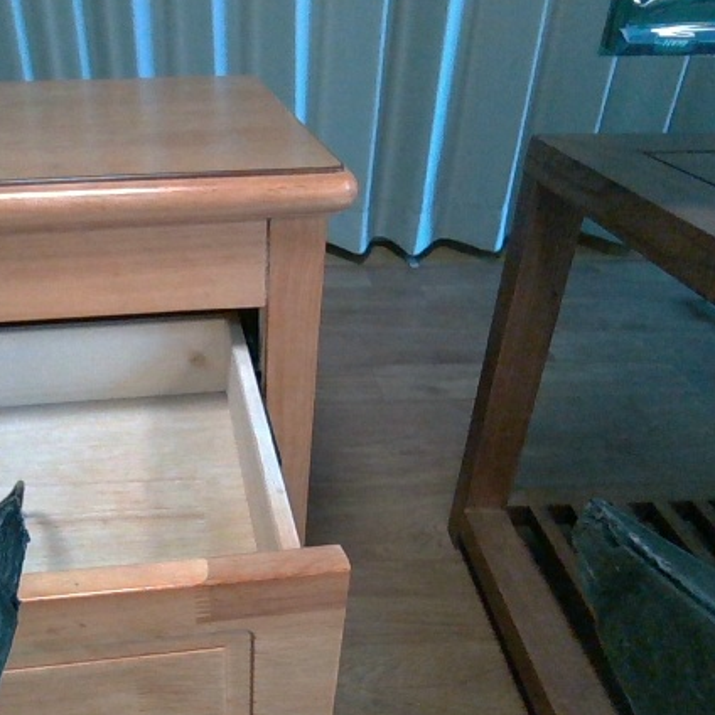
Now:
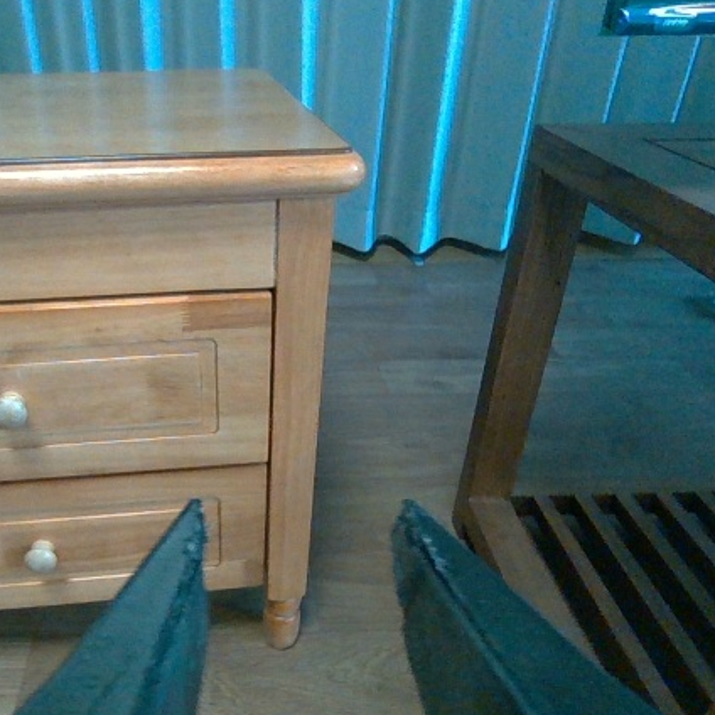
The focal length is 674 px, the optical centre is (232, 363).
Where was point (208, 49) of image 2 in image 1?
[201, 51]
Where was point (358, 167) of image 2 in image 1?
[350, 186]
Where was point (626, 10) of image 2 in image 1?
[625, 30]
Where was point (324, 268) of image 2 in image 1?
[316, 288]
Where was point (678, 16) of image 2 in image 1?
[678, 36]
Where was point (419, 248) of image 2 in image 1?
[413, 250]
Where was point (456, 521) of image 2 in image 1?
[452, 532]
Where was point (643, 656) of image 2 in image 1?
hidden
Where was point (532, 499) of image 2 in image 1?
[528, 509]
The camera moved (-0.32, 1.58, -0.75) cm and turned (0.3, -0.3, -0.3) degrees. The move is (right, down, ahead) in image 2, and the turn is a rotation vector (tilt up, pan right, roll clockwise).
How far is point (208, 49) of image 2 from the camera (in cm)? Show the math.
In image 1: (201, 51)
Lens distortion: small
Without the rotation = (201, 51) rotated by (-0.3, 0.3, 0.3) degrees = (206, 55)
Shift in y = 55 − 49 = 6 px, too small to triangulate
Depth by eye ≈ 132.9 cm
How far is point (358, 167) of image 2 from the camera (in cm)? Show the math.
In image 1: (350, 186)
Lens distortion: small
Without the rotation = (350, 186) rotated by (-0.3, 0.3, 0.3) degrees = (354, 190)
Shift in y = 190 − 167 = 23 px
Pixels from centre = 190 − 363 = -173 px
Depth = (focal length × move down − pixels from centre × move ahead) / shift = (674 × 1.58 − (-173) × (-0.75)) / 23 = (1064.92 − 129.75) / 23 = 935.17 / 23 = 40.7 cm
